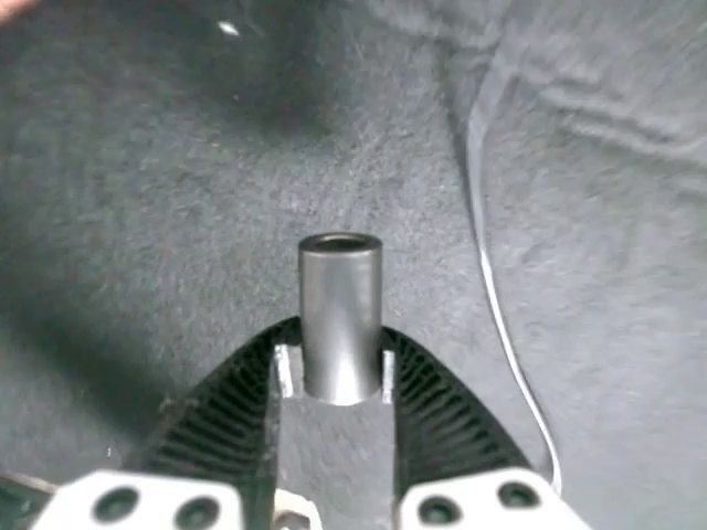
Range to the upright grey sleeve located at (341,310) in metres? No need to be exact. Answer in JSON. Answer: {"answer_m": 0.11}
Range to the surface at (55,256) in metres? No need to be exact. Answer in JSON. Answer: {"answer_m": 0.19}
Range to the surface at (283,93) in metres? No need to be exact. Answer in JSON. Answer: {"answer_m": 0.16}
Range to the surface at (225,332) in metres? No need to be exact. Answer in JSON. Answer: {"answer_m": 0.20}
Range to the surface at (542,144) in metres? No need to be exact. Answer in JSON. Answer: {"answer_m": 0.16}
